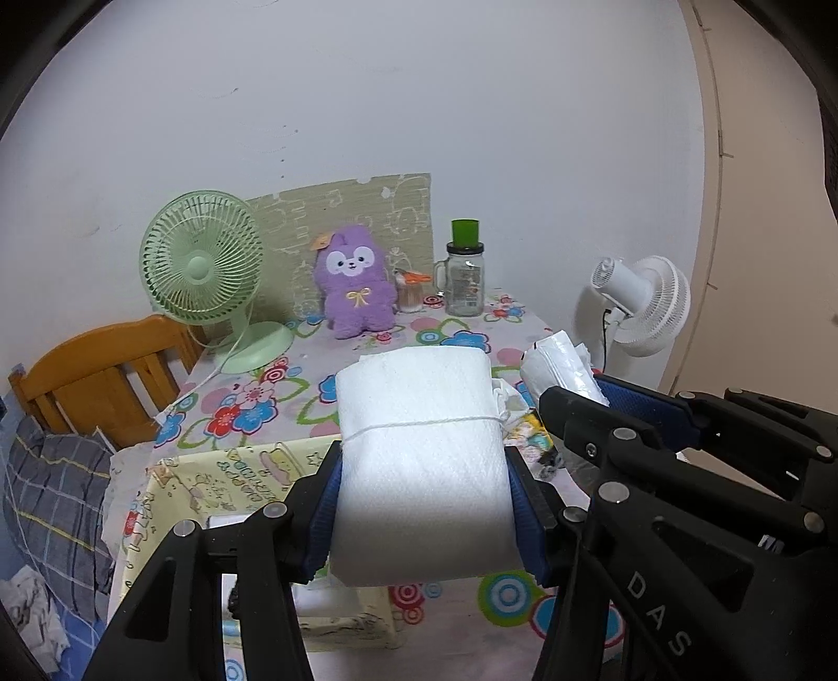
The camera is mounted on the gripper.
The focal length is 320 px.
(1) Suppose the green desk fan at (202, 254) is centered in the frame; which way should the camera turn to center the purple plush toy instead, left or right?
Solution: Right
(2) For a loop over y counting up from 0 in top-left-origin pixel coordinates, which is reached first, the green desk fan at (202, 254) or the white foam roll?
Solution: The green desk fan
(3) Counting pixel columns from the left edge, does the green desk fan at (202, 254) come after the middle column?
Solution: No
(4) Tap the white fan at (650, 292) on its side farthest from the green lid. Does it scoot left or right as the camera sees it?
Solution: Left
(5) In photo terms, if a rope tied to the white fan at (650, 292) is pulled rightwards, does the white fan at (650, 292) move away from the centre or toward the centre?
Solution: Away from the centre
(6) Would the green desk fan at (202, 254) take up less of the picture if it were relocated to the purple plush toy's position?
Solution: Yes
